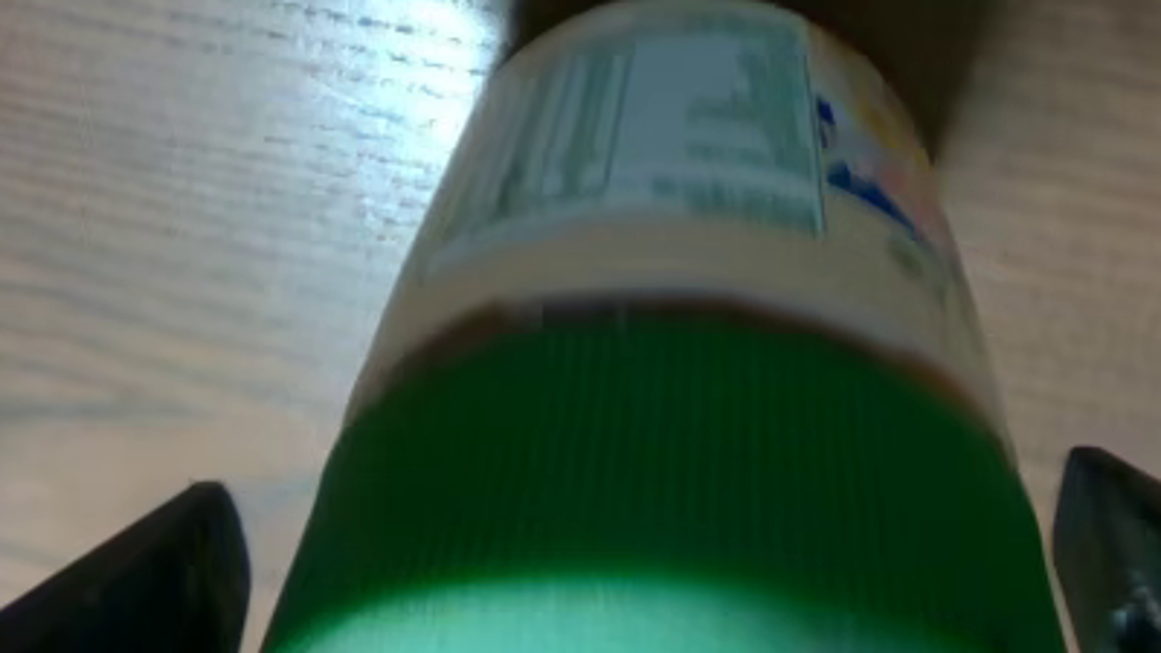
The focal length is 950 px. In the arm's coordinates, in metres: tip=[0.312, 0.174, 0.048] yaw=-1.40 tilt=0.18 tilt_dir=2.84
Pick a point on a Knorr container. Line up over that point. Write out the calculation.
Knorr container: pixel (671, 523)
Spot straight below the gripper: (661, 214)
Error right in the image ≈ 0.005 m
Error up in the image ≈ 0.029 m, ignoring height (the point only appears below the landing spot because of the viewpoint)
Image right, in the arm's axes = (cos(yaw), sin(yaw)) = (cos(-1.40), sin(-1.40)) = (0.170, -0.985)
Image up, in the arm's axes = (-sin(yaw), cos(yaw)) = (0.985, 0.170)
Move = error right * image right + error up * image up = 0.005 * (0.170, -0.985) + 0.029 * (0.985, 0.170) = (0.029, 0.000) m
Goal = tip + move = (0.312, 0.174) + (0.029, 0.000) = (0.341, 0.174) m
Length of the move = sqrt(0.029^2 + 0.000^2) = 0.029 m
Lined up to begin with (within 0.02 m)? 0.029 >= 0.02, so no
